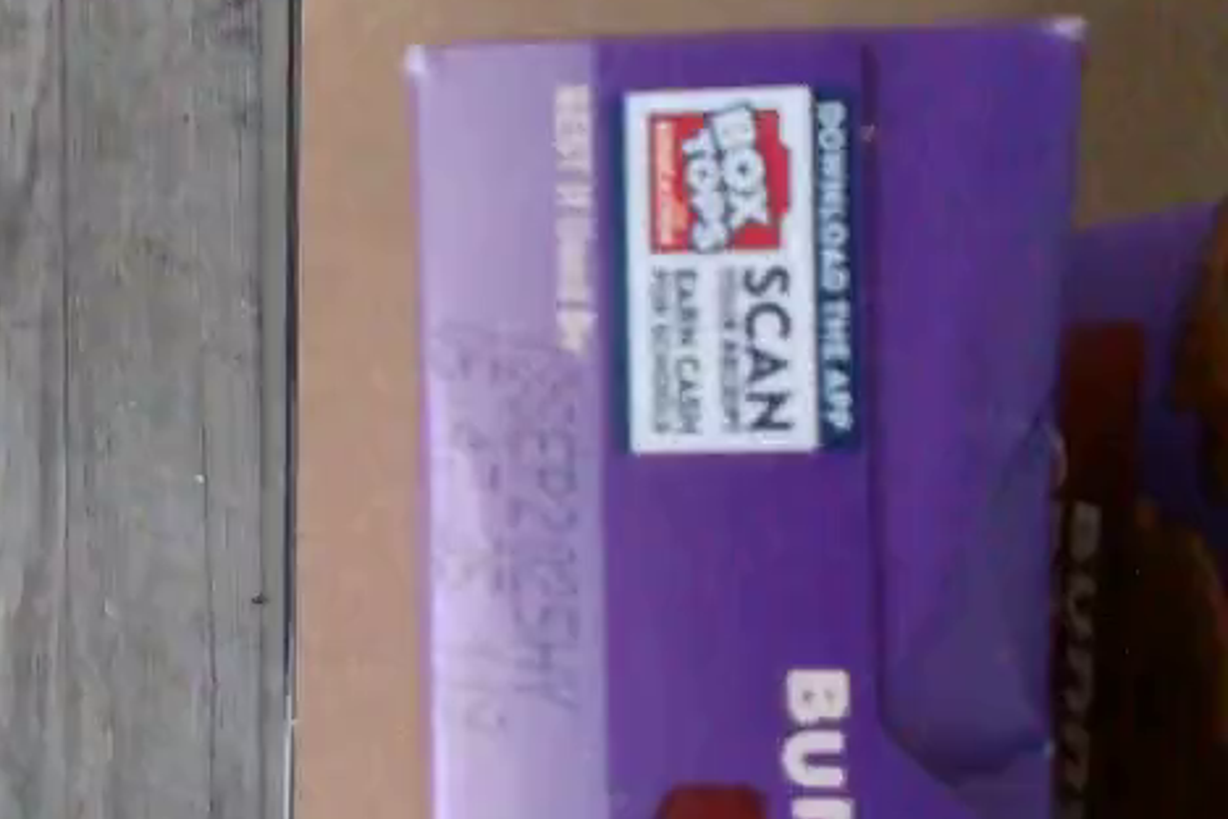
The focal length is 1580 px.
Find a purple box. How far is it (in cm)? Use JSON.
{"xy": [741, 274], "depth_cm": 10.7}
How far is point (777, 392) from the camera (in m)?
0.11
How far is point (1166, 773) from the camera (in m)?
0.21
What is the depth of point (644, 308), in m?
0.11
